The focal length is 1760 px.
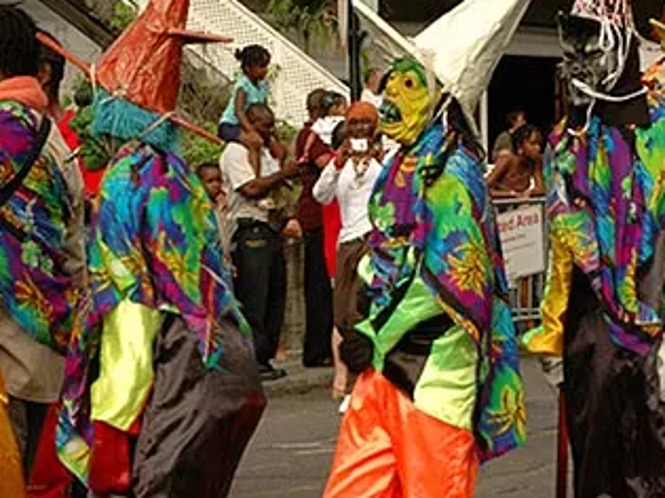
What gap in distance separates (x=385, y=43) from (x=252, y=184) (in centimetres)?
647

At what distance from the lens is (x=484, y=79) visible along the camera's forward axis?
5217 mm

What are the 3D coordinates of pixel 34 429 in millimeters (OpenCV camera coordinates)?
(-999, 606, 5882)

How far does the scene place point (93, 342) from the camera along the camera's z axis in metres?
4.81

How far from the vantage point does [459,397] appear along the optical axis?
16.3ft

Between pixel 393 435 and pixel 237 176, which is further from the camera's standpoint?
pixel 237 176

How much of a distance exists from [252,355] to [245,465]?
440 centimetres

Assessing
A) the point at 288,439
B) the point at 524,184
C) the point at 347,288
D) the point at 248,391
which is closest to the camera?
the point at 248,391

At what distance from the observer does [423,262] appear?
5.02 meters

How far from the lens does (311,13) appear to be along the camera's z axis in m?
16.1

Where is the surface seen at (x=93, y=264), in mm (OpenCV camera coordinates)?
(-654, 43, 4816)

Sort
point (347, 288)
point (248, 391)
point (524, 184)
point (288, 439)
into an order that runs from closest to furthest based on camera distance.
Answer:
point (248, 391) < point (347, 288) < point (288, 439) < point (524, 184)

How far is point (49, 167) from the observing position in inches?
230

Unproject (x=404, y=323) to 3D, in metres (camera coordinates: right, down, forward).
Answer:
(0.20, 0.21, 5.02)

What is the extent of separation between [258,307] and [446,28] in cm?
653

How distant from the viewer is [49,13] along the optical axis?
15518mm

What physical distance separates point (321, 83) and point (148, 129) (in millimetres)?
9961

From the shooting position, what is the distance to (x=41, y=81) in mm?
6124

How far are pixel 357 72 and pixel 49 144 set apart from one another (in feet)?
17.4

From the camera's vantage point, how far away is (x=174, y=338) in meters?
4.74

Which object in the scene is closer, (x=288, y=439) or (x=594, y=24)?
(x=594, y=24)

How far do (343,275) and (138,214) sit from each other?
1.94 m

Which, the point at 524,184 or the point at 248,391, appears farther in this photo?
the point at 524,184
